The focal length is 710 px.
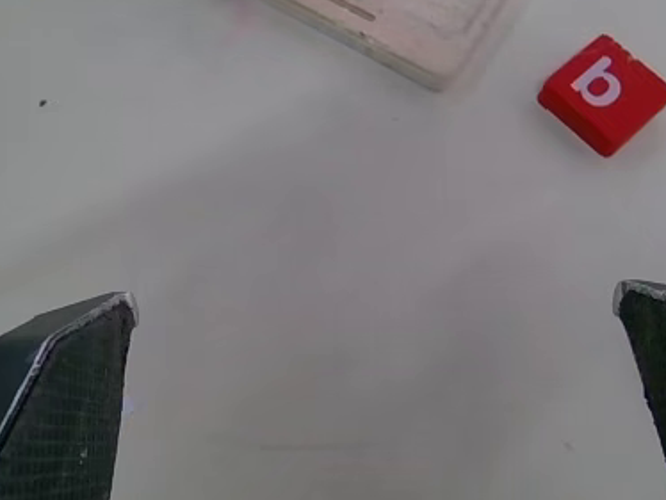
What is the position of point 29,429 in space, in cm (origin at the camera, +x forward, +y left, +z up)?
(6.5, 2.9, -1.7)

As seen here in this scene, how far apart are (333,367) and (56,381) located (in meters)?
0.106

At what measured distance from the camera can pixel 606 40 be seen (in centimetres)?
22.7

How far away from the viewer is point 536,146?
0.224 m

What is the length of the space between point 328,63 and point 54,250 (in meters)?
0.108

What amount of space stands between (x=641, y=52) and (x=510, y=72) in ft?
0.151

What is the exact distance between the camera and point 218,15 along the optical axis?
9.46 inches

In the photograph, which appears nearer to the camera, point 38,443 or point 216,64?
point 38,443

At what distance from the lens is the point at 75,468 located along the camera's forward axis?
0.245 ft

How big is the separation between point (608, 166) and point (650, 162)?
14 millimetres

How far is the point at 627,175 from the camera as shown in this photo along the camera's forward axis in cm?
21.9

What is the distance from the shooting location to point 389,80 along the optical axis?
23.4 cm

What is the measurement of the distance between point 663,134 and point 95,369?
202 mm

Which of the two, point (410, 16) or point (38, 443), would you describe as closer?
point (38, 443)

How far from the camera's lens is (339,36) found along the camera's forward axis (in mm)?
237

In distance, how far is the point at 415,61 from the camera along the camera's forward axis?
0.229m

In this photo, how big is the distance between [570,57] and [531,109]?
2.6cm

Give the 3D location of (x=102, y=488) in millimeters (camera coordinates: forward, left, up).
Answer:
(83, 28, -29)

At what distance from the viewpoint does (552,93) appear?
0.729ft

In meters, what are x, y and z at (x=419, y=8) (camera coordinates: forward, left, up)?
(0.243, -0.029, 0.082)
